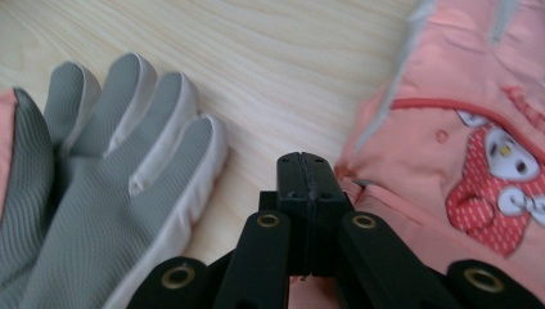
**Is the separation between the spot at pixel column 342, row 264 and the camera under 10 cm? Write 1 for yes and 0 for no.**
1

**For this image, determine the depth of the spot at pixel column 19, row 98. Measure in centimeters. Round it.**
12 cm

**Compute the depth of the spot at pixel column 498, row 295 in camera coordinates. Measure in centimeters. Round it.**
5 cm

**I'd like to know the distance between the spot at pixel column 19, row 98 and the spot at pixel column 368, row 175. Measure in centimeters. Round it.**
16 cm

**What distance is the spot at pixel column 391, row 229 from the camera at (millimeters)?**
69 mm

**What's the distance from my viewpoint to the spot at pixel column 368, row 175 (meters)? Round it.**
0.12 m

